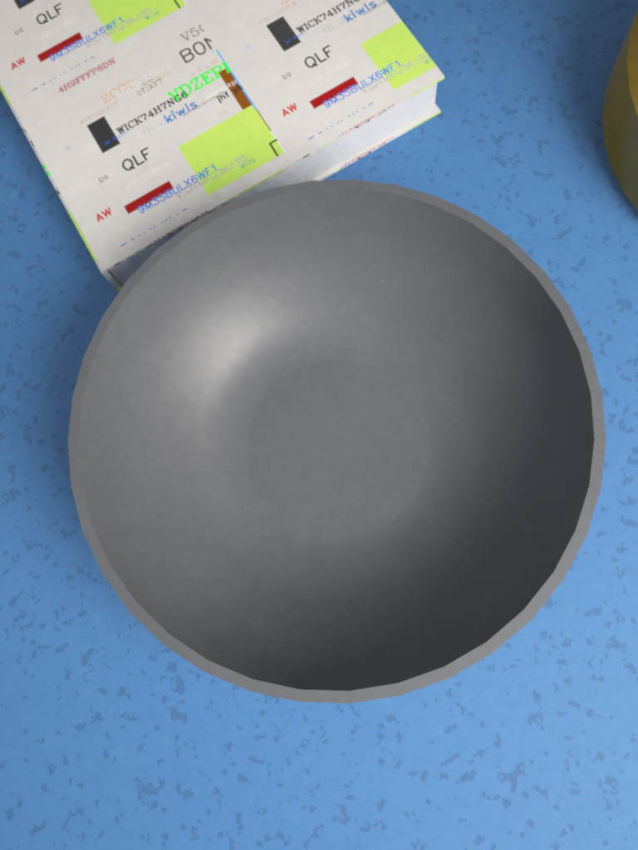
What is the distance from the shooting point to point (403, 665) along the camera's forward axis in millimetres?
188

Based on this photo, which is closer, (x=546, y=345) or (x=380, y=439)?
(x=546, y=345)

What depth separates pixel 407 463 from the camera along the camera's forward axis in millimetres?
231

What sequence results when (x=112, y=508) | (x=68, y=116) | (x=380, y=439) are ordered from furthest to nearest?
(x=68, y=116) → (x=380, y=439) → (x=112, y=508)

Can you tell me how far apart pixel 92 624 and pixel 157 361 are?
3.49 inches

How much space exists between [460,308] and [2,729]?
198 millimetres

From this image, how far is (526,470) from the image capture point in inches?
8.34

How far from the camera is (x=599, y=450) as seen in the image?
189mm

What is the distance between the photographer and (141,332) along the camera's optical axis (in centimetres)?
22.1

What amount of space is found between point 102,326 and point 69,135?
9.1 centimetres

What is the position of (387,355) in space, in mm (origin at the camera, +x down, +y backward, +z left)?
(-23, -240, -23)

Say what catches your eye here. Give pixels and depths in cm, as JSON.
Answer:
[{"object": "bowl", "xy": [336, 441], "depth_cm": 23.5}]

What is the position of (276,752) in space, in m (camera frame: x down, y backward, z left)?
(0.101, -0.218, 0.013)

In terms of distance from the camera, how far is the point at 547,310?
20.3cm

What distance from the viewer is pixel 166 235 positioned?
0.794ft

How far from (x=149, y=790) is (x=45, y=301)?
0.560 feet

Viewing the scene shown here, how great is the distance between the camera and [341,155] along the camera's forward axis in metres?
0.26

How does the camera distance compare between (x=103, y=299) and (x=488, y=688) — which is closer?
(x=488, y=688)
